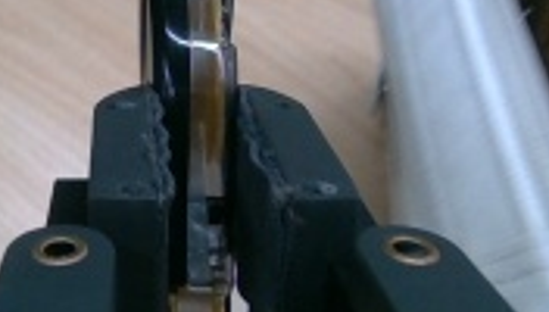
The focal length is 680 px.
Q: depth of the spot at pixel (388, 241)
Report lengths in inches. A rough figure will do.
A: 3 inches
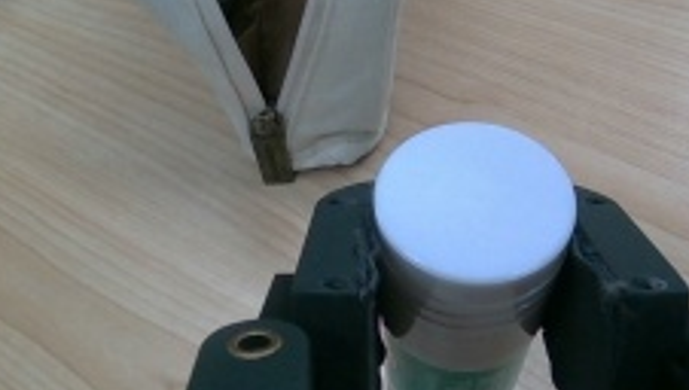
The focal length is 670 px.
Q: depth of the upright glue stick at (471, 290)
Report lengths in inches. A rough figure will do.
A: 3 inches
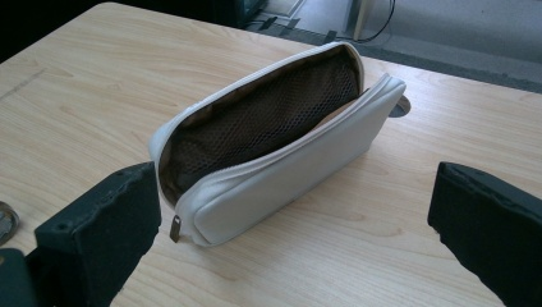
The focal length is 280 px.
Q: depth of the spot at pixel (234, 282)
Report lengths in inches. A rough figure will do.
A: 9 inches
